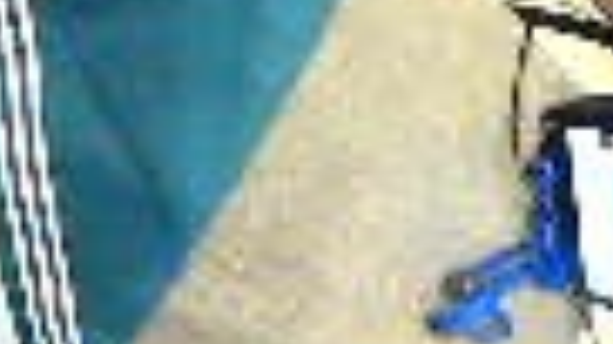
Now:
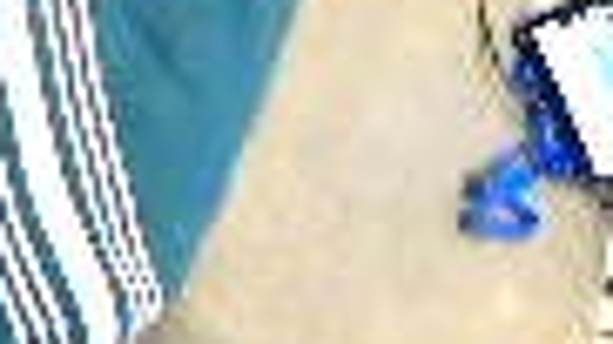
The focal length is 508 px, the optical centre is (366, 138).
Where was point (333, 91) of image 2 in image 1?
[326, 160]
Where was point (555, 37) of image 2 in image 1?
[591, 151]
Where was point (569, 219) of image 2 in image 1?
[542, 328]
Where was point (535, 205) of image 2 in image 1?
[513, 313]
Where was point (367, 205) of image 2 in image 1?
[334, 291]
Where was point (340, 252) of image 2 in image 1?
[293, 338]
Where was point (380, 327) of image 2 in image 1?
out of view
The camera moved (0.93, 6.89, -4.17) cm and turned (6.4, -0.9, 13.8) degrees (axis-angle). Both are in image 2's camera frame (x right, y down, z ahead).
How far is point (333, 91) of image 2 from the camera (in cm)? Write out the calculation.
Match in image 1: (326, 160)
Lens distortion: small
Corrected for the turn = (326, 160) rotated by (-6.4, 0.9, -13.8) degrees = (347, 225)
Parallax in y = 225 - 91 = 134 px
Pixels from centre = 225 - 138 = 87 px
Depth = (focal length × move down - pixels from centre × move ahead) / parallax = (508 × 6.89 - 87 × (-4.17)) / 134 = (3500.12 - (-362.79)) / 134 = 3862.91 / 134 = 28.8 cm
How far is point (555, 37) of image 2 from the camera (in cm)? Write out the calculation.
Match in image 1: (591, 151)
Lens distortion: too large to triangulate
Estimated depth ≈ 32.6 cm
